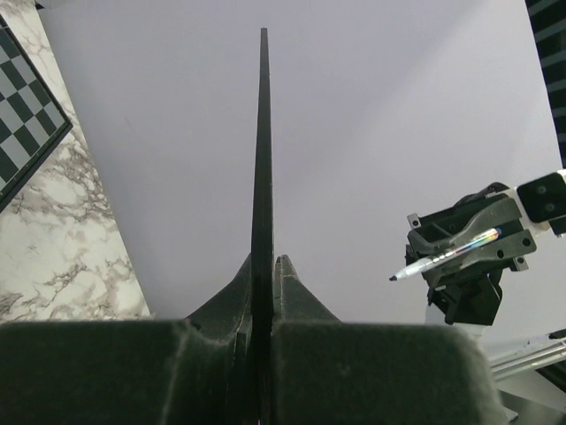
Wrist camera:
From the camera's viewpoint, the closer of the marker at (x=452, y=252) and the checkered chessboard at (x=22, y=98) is the marker.
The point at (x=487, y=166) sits 74 centimeters from the camera.
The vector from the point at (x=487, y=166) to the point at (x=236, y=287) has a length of 79 centimeters.
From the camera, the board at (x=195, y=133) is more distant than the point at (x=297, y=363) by 69 centimeters.
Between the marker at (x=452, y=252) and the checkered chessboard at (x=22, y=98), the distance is 58 centimeters.
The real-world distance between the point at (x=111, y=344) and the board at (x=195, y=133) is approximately 73 centimeters.
